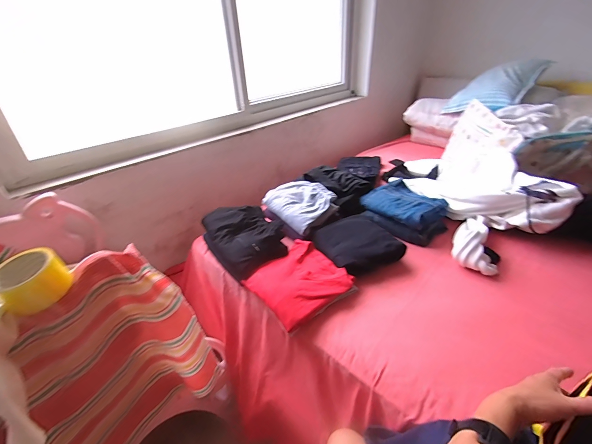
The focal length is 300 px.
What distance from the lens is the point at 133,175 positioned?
1.088 meters

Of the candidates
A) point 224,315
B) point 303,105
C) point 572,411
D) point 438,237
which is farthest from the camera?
point 303,105

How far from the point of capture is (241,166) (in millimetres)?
1323

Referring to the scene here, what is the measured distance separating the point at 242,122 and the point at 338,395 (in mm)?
1116

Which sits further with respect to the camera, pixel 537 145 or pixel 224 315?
pixel 537 145

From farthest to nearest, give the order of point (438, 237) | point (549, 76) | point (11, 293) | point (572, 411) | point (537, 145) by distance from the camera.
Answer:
point (549, 76) → point (537, 145) → point (438, 237) → point (11, 293) → point (572, 411)

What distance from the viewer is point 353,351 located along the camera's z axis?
65.8 centimetres

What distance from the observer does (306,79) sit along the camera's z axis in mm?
2020

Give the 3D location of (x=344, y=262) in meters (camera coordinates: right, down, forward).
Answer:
(0.130, 0.110, 0.805)

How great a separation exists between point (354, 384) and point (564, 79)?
2035mm

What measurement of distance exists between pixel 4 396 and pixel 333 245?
719mm

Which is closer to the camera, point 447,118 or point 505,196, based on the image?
point 505,196

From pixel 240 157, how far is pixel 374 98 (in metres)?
1.034

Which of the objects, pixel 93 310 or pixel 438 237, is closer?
pixel 93 310

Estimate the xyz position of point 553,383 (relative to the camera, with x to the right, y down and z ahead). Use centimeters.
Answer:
(36.3, 22.7, 42.3)

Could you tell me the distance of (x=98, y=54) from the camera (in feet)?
3.342

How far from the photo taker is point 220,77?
123.7 centimetres

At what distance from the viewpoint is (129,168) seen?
1077 mm

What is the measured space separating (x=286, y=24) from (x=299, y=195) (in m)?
1.330

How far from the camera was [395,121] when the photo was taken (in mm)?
1924

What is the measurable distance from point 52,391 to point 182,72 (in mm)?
1092

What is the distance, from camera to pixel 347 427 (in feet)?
2.105

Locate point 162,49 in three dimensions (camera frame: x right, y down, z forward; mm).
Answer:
(-496, -641, 1113)
